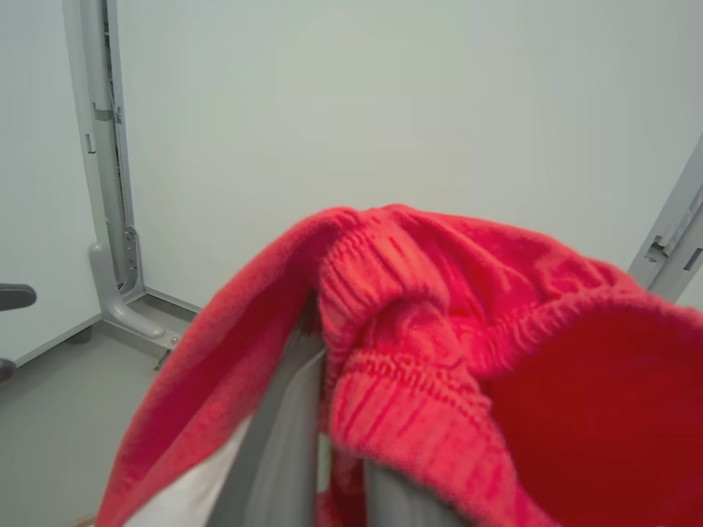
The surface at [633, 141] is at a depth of 19 inches.
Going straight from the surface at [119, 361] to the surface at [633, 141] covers 38 inches.
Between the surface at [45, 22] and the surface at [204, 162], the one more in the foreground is the surface at [45, 22].
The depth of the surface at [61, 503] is 19 inches.
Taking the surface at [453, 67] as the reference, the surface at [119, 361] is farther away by 9 inches.
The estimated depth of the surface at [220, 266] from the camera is 29 inches.
